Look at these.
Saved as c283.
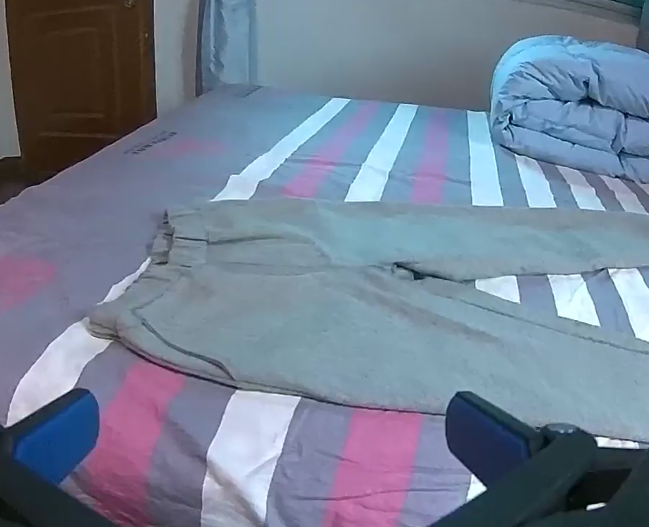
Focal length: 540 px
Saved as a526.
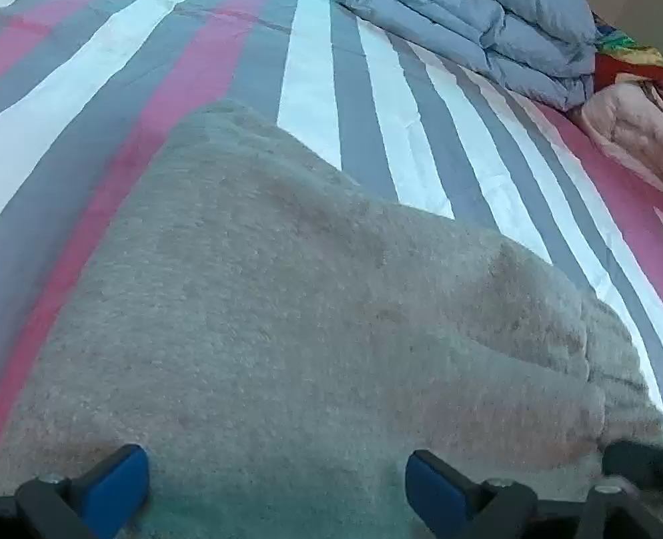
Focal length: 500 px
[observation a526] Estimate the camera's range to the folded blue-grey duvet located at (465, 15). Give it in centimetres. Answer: 84.9 cm
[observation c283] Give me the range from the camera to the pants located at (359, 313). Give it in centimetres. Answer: 57.0 cm
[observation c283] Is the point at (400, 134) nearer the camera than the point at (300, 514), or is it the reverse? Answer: The point at (300, 514)
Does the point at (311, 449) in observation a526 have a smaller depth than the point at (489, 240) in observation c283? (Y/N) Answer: Y
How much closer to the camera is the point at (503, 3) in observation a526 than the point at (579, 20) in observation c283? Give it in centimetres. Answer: 87.4 cm
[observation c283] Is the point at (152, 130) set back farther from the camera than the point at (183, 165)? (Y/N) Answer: Y
